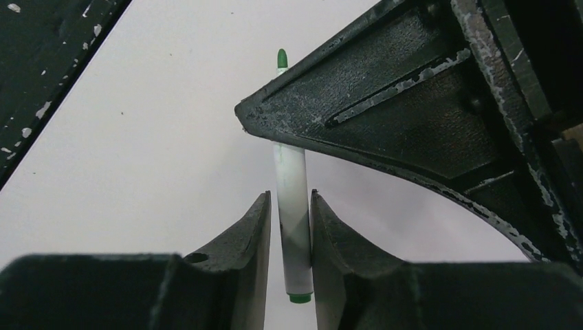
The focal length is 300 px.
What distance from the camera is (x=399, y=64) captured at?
0.307ft

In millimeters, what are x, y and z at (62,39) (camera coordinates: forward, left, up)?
(153, 121, 66)

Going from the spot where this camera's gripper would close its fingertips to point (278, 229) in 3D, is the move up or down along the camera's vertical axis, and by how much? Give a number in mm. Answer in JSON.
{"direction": "down", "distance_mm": 38}

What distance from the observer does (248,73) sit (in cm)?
20.4

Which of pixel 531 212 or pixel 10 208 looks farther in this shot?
pixel 10 208

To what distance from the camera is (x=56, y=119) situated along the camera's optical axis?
16.2cm

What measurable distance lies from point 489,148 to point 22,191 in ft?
0.743

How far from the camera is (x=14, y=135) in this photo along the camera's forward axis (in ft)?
0.508

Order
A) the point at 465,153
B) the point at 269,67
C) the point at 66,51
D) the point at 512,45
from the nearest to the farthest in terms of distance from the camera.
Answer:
the point at 512,45
the point at 465,153
the point at 66,51
the point at 269,67

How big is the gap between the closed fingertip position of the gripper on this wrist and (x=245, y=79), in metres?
0.099

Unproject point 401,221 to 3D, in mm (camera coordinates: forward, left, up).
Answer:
(328, -119, -62)

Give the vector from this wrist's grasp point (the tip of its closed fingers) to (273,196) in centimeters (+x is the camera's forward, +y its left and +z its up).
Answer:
(9.1, 1.5, -0.9)

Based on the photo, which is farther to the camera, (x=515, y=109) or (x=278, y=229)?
(x=278, y=229)

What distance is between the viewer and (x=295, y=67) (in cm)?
10.2

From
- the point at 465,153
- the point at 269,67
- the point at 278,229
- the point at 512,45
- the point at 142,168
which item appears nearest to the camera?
the point at 512,45

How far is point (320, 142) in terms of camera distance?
0.359 feet

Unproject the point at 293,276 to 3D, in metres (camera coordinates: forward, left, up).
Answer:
(0.132, 0.000, -0.050)

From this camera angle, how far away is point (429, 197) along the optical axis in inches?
13.39

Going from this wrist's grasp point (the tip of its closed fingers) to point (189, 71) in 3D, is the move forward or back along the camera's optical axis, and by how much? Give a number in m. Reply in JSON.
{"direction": "forward", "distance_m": 0.037}

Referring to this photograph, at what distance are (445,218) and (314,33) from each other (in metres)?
0.282

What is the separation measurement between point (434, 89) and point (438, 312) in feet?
0.255

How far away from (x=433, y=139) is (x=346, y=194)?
0.186m

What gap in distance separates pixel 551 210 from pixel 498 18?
0.178ft

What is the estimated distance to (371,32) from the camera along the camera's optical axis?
0.091 meters

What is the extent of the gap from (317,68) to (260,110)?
0.027m

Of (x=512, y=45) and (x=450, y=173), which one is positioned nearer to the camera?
(x=512, y=45)

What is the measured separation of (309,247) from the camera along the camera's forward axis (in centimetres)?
13.1
